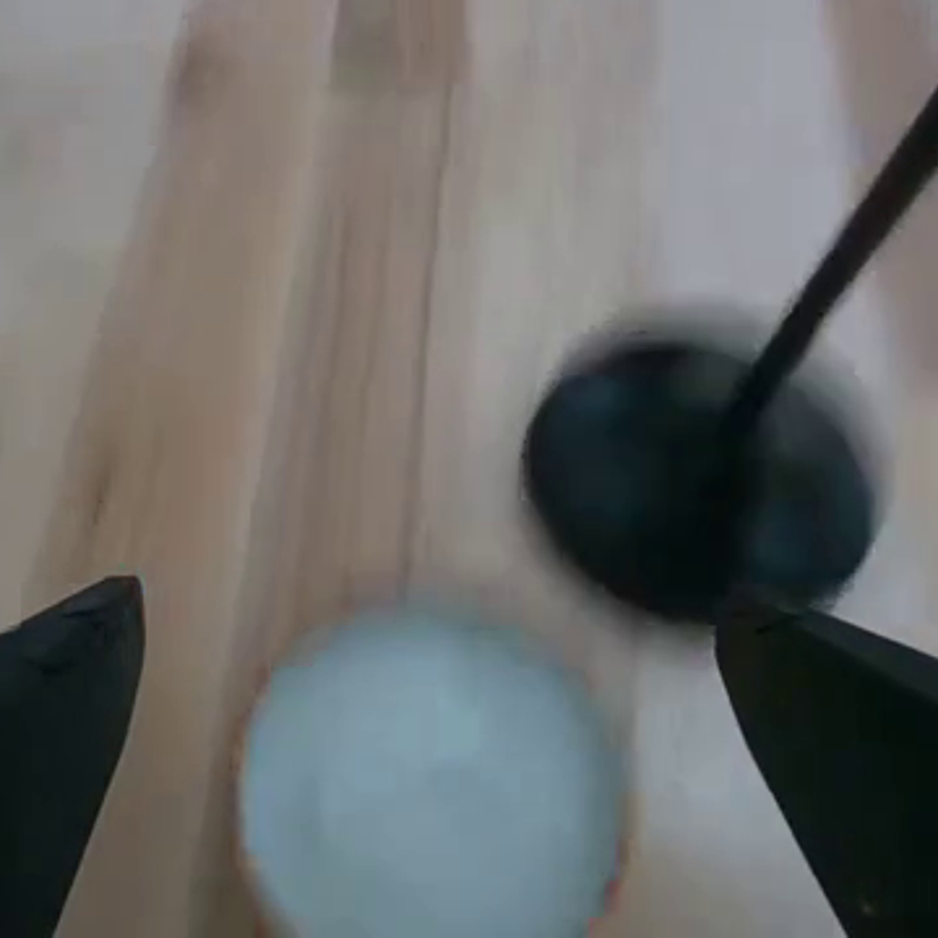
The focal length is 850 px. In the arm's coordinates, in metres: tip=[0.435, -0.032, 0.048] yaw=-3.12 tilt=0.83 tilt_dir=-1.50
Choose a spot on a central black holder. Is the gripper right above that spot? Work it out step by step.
Central black holder: at (694, 465)
Spot straight below the gripper: (434, 660)
Offset right in the image ≈ 0.050 m
Offset up in the image ≈ 0.039 m
Image right, in the arm's axes = (cos(yaw), sin(yaw)) = (cos(-3.12), sin(-3.12)) = (-1.000, -0.022)
Image up, in the arm's axes = (-sin(yaw), cos(yaw)) = (0.022, -1.000)
Move = offset right * image right + offset up * image up = 0.050 * (-1.000, -0.022) + 0.039 * (0.022, -1.000) = (-0.049, -0.040) m
New position = tip + move = (0.435, -0.032) + (-0.049, -0.040) = (0.386, -0.072) m
Distance to move = sqrt((-0.049)^2 + (-0.040)^2) = 0.063 m
Lined up (within 0.02 m)? 0.063 >= 0.02, so no
